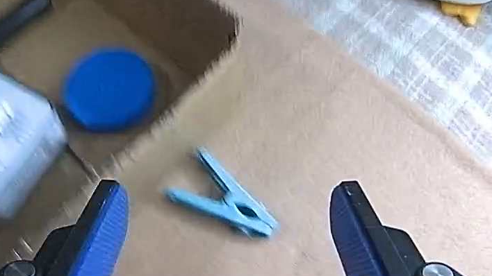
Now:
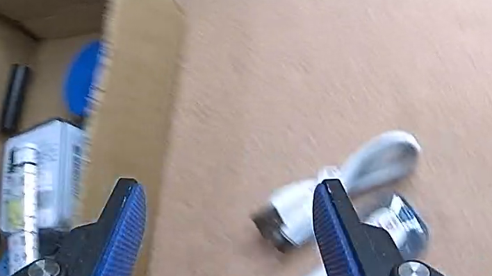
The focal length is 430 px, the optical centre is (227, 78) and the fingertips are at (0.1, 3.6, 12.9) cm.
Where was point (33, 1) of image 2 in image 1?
out of view
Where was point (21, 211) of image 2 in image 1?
out of view
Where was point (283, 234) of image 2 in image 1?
out of view
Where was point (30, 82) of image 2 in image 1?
[42, 18]
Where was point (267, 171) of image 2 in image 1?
out of view
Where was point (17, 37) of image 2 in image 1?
out of view
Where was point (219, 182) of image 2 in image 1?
out of view
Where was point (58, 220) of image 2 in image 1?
out of view
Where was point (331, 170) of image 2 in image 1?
out of view
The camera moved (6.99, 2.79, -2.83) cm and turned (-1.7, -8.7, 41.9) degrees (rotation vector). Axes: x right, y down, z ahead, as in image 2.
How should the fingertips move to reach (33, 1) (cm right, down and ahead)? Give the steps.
Same point in image 1: out of view, so can't triangulate
Depth ≈ 27.6 cm
Right of the camera ≈ -13.6 cm
Down from the camera ≈ -5.5 cm
Offset = (right, down, depth) − fingertips = (-13.6, -5.5, 27.6) − (0.1, 3.6, 12.9) = (-13.7, -9.1, 14.7) cm
Between the fingers? no
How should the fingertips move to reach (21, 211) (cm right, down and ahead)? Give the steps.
Same point in image 1: out of view, so can't triangulate
Depth ≈ 21.3 cm
Right of the camera ≈ -11.5 cm
Down from the camera ≈ 7.4 cm
Offset = (right, down, depth) − fingertips = (-11.5, 7.4, 21.3) − (0.1, 3.6, 12.9) = (-11.6, 3.8, 8.4) cm
Between the fingers? no
